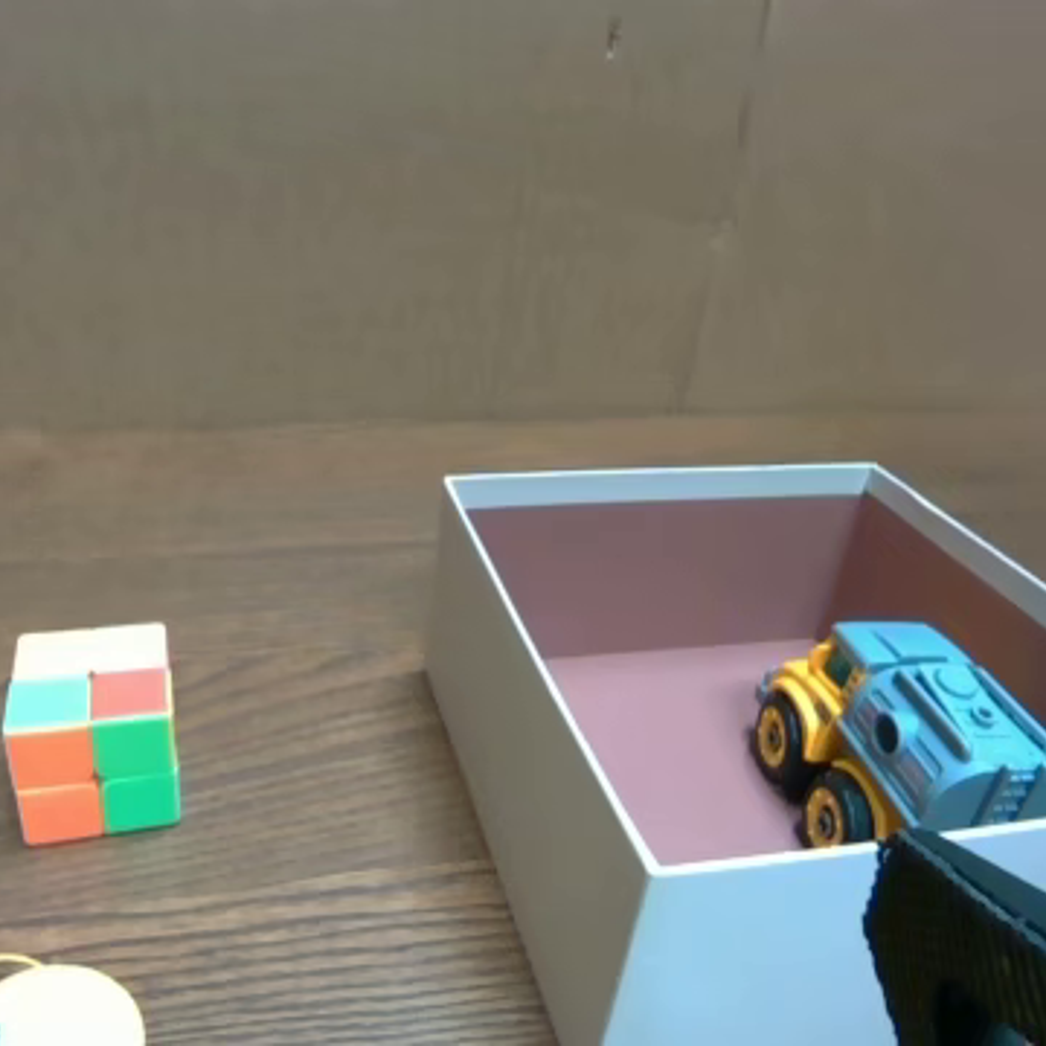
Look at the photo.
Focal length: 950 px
[request] Exceeds 2.8 cm in width: the cube @ (85, 730)? Format: JSON
[reply] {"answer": true}
[request] I'd like to know the distance between the cube @ (85, 730) and the box @ (640, 582). (Unit: centimeters) Format: JSON
[reply] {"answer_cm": 23.2}
[request] Give me the range from the camera to the cube @ (85, 730). (Unit: centimeters) Format: JSON
[reply] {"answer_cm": 28.4}
[request] Looking at this photo, what's the depth of the box, in centimeters? Format: JSON
[reply] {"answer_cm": 40.3}
